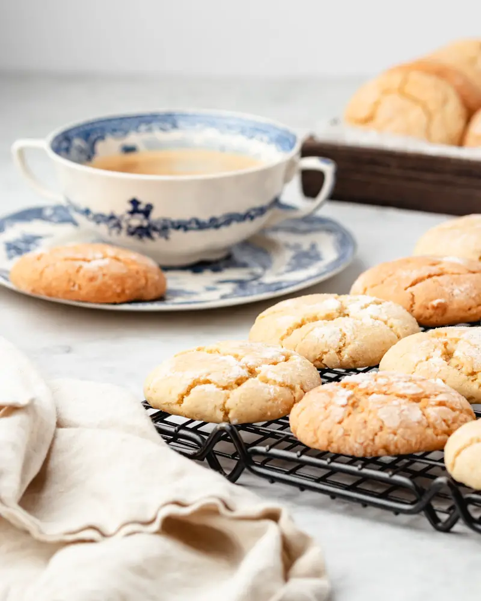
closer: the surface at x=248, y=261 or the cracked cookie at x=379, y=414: cracked cookie at x=379, y=414
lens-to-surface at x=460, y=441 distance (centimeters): 49.3
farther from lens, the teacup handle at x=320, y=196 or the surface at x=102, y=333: teacup handle at x=320, y=196
